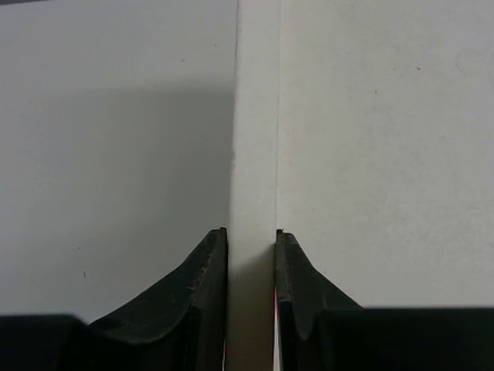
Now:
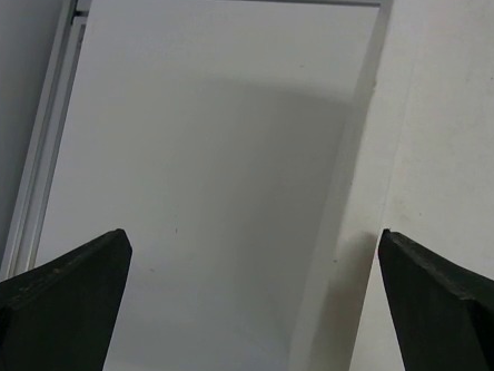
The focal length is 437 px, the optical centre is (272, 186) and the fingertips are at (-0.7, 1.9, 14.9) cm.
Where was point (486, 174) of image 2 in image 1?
[388, 208]
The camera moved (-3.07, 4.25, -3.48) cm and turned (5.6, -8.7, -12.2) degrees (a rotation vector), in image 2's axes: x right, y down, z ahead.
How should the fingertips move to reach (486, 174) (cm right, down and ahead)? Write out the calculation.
Match in image 1: (388, 208)
Lens distortion: small
Corrected for the turn = (388, 208) rotated by (-5.6, 8.7, 12.2) degrees = (452, 286)
Shift in y = 286 - 174 = 112 px
Pixels from centre = 286 - 186 = 100 px
Depth = (focal length * move down - pixels from centre * move ahead) / shift = (437 * 4.25 - 100 * (-3.48)) / 112 = (1857.25 - (-348)) / 112 = 2205.25 / 112 = 19.7 cm
Right of the camera = (x - centre x) * depth / focal length = (486 - 272) * 19.7 / 437 = 9.6 cm
Down from the camera = (y - centre y) * depth / focal length = (174 - 186) * 19.7 / 437 = -0.5 cm
Offset = (right, down, depth) - fingertips = (9.6, -0.5, 19.7) - (-0.7, 1.9, 14.9) = (10.3, -2.4, 4.8) cm
Is that point where the fingertips would close? no
